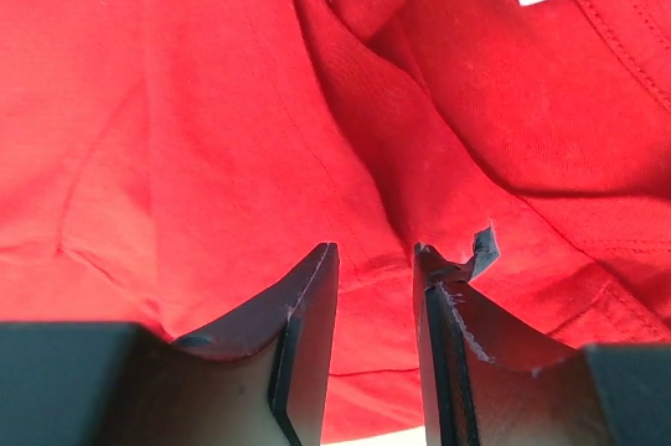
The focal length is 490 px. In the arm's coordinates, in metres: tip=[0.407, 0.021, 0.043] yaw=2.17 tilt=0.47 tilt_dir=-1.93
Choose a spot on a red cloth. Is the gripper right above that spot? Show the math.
Red cloth: at (230, 86)
Where the gripper would land: (387, 230)
Error right in the picture: about -0.052 m
Error up in the picture: about 0.045 m
Picture right, in the arm's axes = (cos(yaw), sin(yaw)) = (cos(2.17), sin(2.17)) = (-0.564, 0.826)
Picture up, in the arm's axes = (-sin(yaw), cos(yaw)) = (-0.826, -0.564)
Move = error right * picture right + error up * picture up = -0.052 * (-0.564, 0.826) + 0.045 * (-0.826, -0.564) = (-0.008, -0.068) m
New position = tip + move = (0.407, 0.021) + (-0.008, -0.068) = (0.399, -0.047) m
Distance to move = sqrt((-0.008)^2 + (-0.068)^2) = 0.068 m
Lined up (within 0.02 m)? 0.068 >= 0.02, so no
